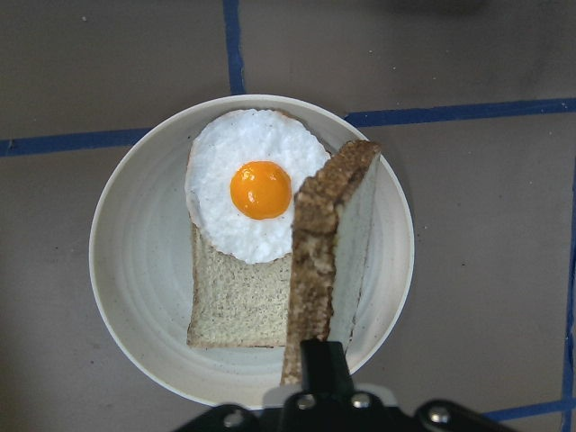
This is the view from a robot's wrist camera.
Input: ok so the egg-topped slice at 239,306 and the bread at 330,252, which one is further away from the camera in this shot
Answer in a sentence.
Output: Looking at the egg-topped slice at 239,306 and the bread at 330,252, the one further back is the egg-topped slice.
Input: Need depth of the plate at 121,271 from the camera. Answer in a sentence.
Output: The z-distance from the camera to the plate at 121,271 is 25.8 cm.
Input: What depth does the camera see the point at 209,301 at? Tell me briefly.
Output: The point at 209,301 sits 26.5 cm from the camera.
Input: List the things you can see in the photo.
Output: Plate, two bread slices, fried egg, blue tape, black gripper
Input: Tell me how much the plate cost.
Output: The photo doesn't show the plate's price, so I can't tell.
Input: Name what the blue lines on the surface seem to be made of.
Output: Adhesive tape
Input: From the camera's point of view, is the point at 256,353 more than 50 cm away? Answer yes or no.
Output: no
